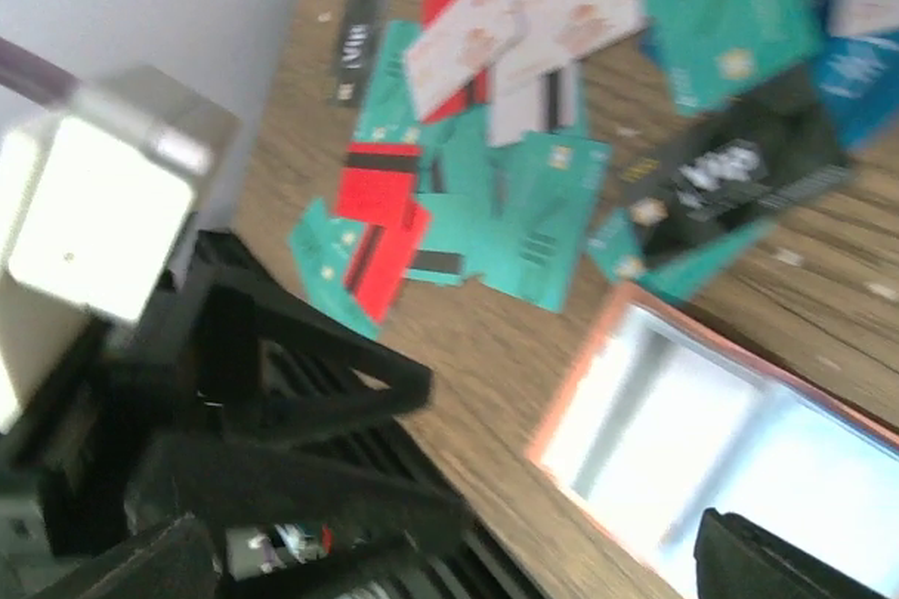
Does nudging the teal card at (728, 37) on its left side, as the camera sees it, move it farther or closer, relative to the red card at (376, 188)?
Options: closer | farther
farther
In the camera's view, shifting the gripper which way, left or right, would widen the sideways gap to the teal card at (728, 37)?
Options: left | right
left
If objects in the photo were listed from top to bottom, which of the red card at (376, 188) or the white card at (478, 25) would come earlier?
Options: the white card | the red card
the white card
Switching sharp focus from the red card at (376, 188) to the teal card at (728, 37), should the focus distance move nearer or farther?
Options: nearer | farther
nearer
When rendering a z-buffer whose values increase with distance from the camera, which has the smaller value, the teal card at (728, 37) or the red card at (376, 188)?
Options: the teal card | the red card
the teal card
